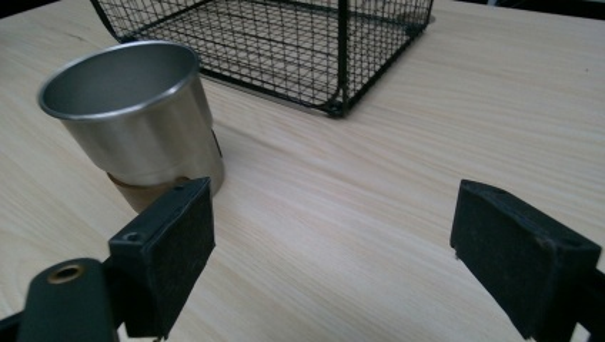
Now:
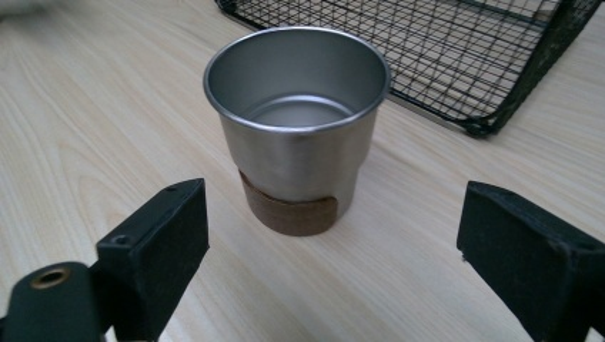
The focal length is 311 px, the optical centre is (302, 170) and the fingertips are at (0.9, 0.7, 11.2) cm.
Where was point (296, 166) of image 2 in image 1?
[141, 148]
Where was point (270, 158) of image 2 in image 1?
[119, 147]
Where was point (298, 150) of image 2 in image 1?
[137, 131]
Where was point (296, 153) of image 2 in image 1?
[136, 134]
